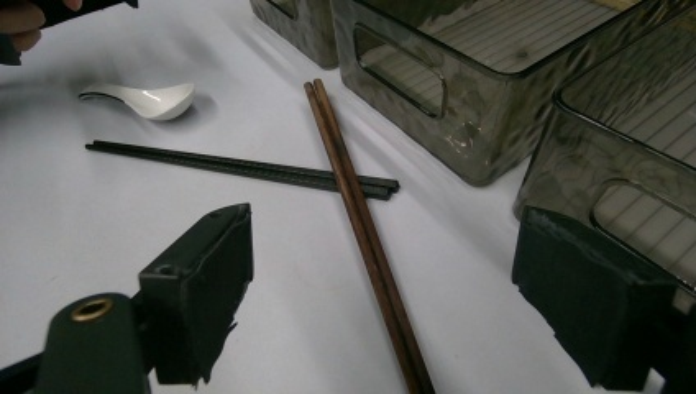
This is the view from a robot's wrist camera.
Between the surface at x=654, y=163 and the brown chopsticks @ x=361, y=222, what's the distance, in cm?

Best guess: 12.5 cm.

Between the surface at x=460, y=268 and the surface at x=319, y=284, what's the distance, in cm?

Best guess: 7.3 cm.

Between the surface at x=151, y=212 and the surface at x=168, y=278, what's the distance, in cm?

Best guess: 19.5 cm.

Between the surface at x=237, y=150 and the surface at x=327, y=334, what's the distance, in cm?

Best guess: 14.9 cm.

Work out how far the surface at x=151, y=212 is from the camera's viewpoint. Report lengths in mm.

Depth: 230 mm.

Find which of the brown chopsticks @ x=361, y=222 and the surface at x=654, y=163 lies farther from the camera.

The brown chopsticks @ x=361, y=222 lies farther out.

